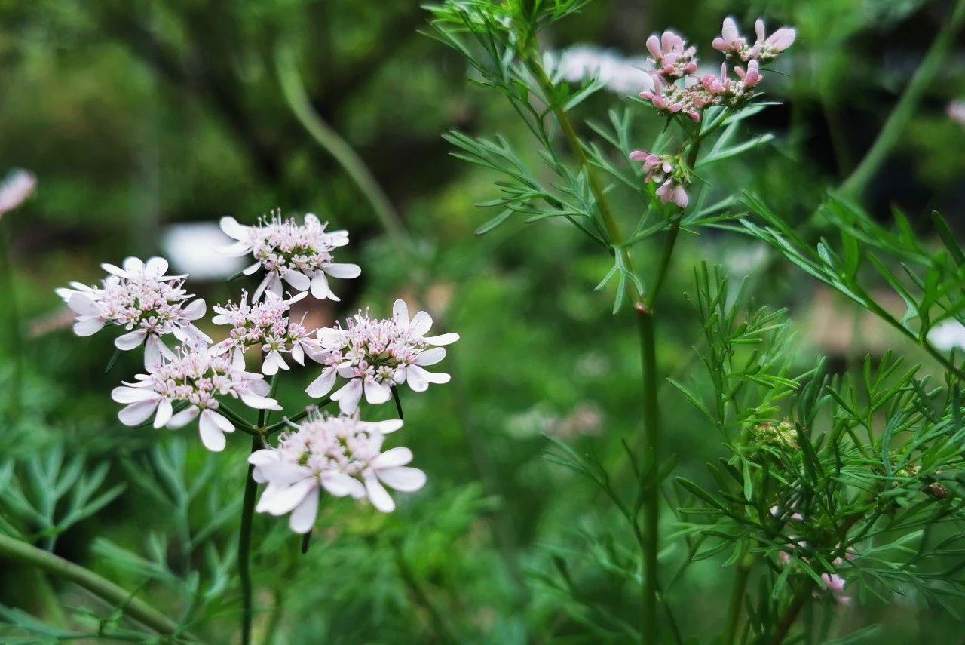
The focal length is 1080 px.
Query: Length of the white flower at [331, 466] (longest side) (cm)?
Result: 1.5
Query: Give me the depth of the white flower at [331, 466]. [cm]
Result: 10.3
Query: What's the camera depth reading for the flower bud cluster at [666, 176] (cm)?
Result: 11.5
